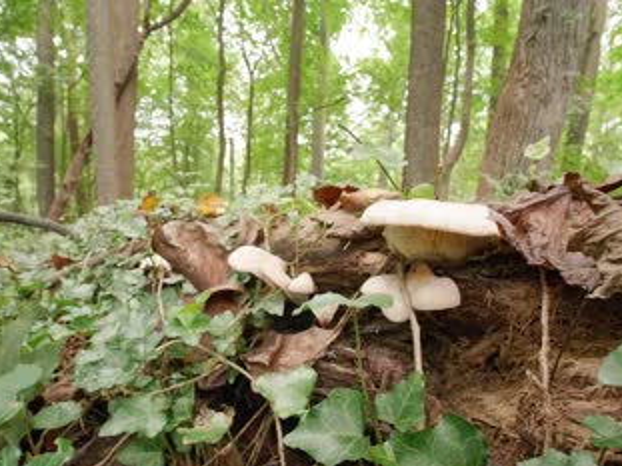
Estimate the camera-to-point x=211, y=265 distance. approximately 17.9 inches
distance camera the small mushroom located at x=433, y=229 approximately 13.2 inches
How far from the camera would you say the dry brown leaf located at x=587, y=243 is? approximately 13.9 inches
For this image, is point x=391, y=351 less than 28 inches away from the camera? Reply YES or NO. YES
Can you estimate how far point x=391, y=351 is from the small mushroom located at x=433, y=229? approximately 3.3 inches
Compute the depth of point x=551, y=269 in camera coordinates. approximately 13.7 inches
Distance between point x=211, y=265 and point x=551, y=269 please approximately 9.8 inches
